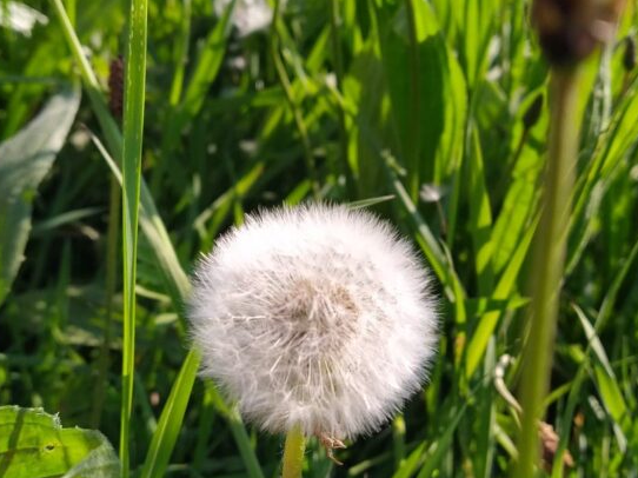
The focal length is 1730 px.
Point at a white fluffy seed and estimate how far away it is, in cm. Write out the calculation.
Position in the image: (316, 319)
Edges: (197, 271), (426, 367)
Apparent span = √((426 - 197)² + (367 - 271)²) = 248 px
True span ≈ 4.2 cm
Depth = focal length × true span / apparent span = 1730 × 4.2 / 248 = 29.3 cm
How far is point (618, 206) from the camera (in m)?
0.44
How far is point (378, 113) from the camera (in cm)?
43.6
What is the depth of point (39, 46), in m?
0.50
